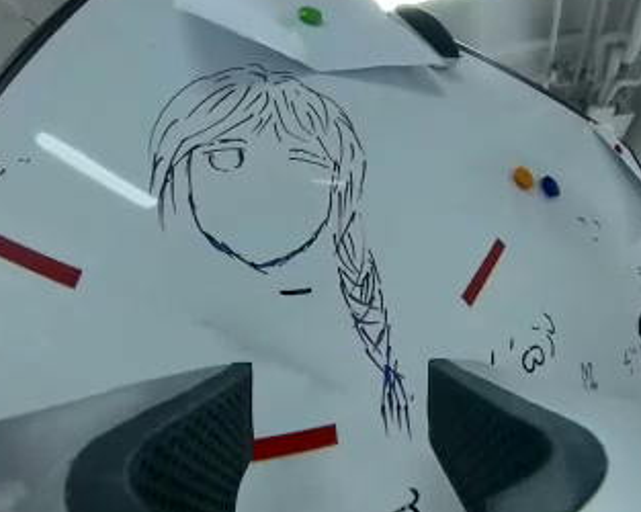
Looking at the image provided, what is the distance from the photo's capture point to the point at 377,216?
0.214 metres

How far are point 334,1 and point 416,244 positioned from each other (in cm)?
35.3

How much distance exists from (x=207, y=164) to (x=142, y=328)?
106 mm

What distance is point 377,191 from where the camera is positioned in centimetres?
22.4

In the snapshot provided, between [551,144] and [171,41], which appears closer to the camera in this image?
[171,41]

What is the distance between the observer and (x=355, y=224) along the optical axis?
0.206 m

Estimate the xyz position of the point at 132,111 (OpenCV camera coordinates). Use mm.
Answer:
(-134, -97, 186)

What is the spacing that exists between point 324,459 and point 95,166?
0.209m

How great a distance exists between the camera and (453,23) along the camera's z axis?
6.094 feet

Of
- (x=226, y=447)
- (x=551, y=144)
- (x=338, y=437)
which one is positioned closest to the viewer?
(x=226, y=447)

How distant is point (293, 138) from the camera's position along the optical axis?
0.220m

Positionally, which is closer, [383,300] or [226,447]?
[226,447]

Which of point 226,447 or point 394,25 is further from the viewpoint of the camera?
point 394,25

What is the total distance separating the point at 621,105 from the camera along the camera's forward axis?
5.654 feet

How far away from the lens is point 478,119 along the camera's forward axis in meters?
0.324

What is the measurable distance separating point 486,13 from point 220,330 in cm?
277.2

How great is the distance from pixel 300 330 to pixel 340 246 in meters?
0.059

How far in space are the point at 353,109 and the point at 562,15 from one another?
115.20 inches

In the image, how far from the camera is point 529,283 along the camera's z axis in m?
0.238

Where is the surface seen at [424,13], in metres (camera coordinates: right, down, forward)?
(0.143, -0.337, 0.338)

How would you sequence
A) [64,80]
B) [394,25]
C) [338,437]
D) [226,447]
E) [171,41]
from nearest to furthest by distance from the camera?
[226,447], [338,437], [64,80], [171,41], [394,25]

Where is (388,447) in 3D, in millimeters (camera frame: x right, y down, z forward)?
(35, 104, 154)

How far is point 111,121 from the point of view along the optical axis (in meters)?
0.178
